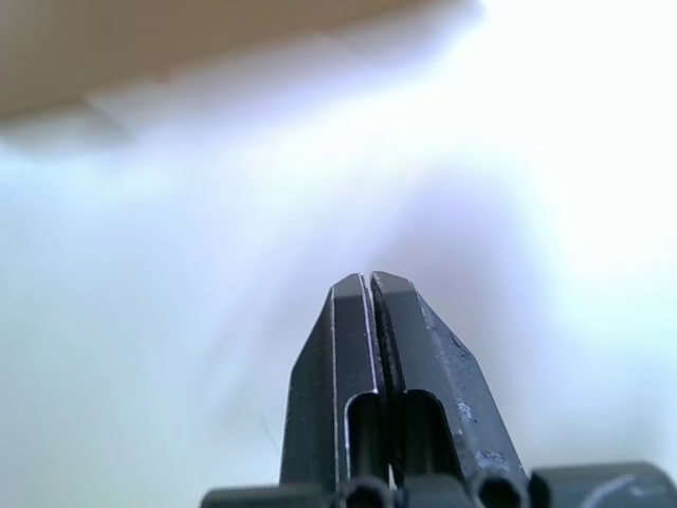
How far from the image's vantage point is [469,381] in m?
0.07

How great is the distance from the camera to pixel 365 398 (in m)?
0.06

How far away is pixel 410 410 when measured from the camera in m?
0.06

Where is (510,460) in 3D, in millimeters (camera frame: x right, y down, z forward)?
(25, 29, 57)

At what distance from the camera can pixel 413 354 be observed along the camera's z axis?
67mm

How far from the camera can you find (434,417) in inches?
2.40

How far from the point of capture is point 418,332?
70mm

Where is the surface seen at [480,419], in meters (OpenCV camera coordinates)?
(0.021, 0.024, 0.060)

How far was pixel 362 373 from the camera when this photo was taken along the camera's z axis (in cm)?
6.5

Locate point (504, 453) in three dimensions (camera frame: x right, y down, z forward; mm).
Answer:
(24, 28, 58)

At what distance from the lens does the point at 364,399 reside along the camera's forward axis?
2.45 inches

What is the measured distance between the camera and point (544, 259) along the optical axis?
0.12m
